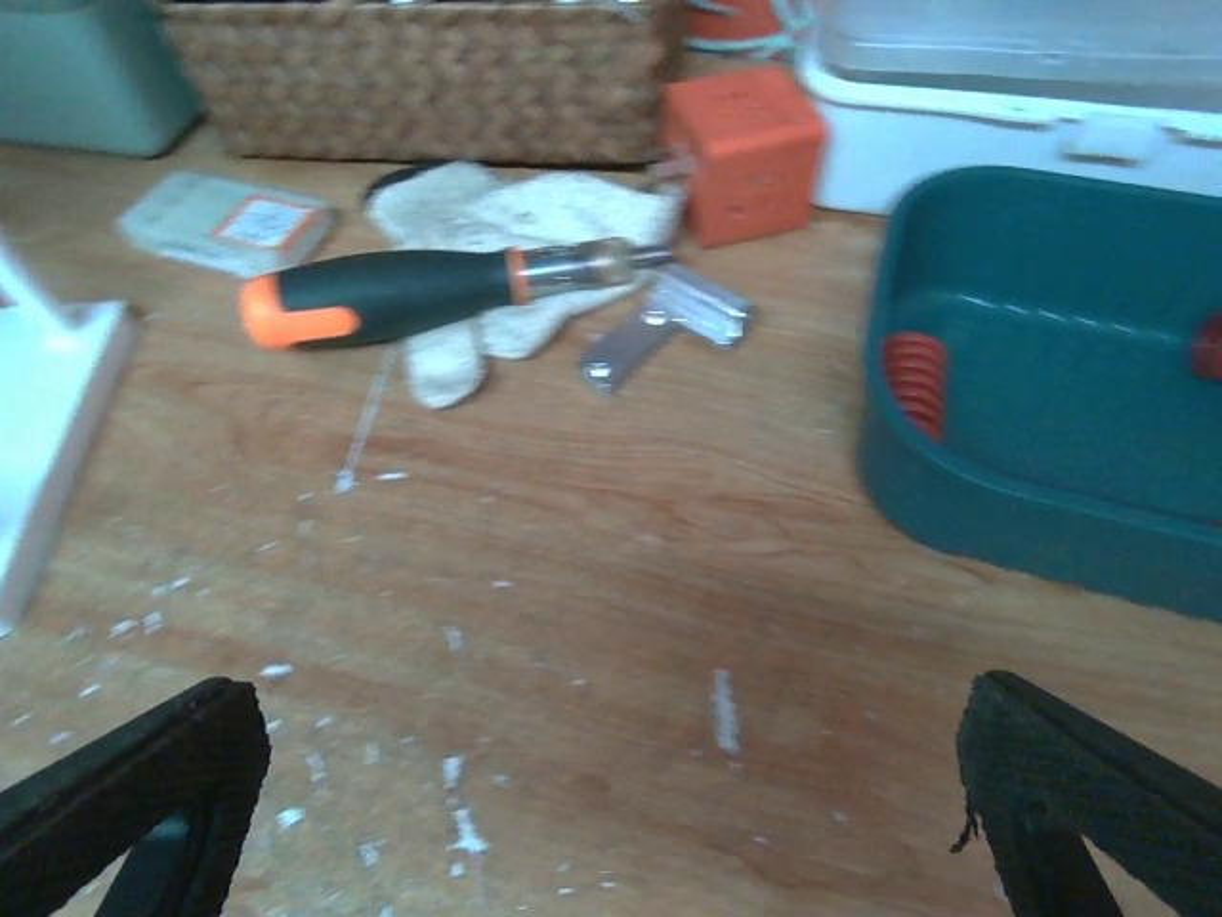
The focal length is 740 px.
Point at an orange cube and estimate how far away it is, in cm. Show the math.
Location: (753, 132)
Opposite edges: (731, 70), (767, 234)
Size in the image = √((767 − 731)² + (234 − 70)²) = 168 px
Physical size ≈ 7.9 cm
Depth = focal length × physical size / size in the image = 740 × 7.9 / 168 = 34.8 cm
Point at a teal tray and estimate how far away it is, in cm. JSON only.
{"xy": [1066, 467], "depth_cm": 29.2}
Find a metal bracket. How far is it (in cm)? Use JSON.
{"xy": [684, 300], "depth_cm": 33.5}
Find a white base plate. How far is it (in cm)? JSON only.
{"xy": [58, 377], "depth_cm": 31.7}
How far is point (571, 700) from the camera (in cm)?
24.9
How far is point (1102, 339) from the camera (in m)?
0.33
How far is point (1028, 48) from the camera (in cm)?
30.3
